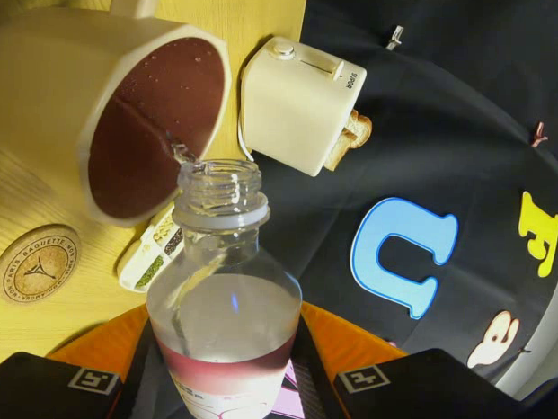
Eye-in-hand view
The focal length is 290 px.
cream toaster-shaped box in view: yes
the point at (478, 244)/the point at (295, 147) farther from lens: the point at (478, 244)
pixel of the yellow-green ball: not in this picture
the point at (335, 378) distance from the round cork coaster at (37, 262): 21.7 centimetres
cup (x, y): (98, 105)
